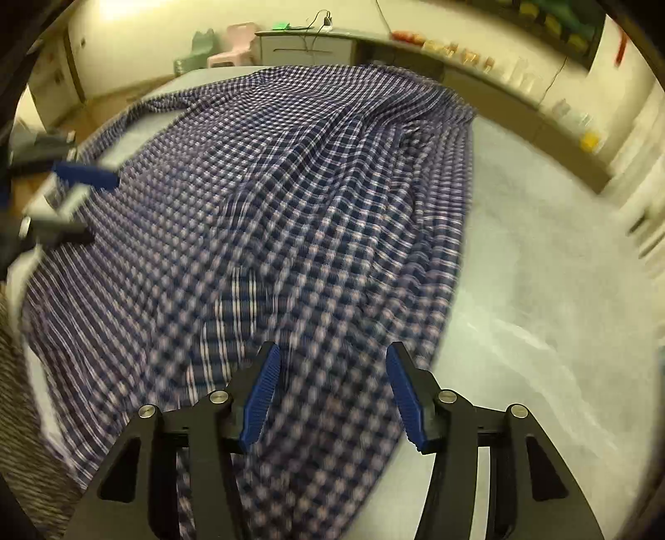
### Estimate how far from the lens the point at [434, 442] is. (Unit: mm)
59

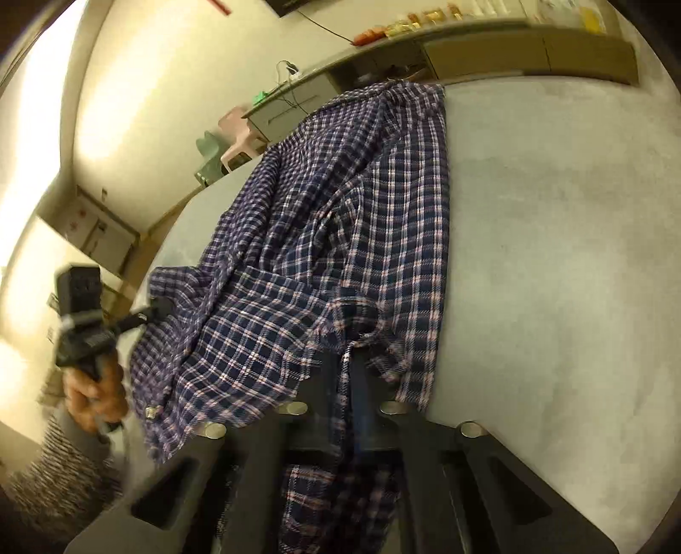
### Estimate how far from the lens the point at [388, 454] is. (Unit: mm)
61

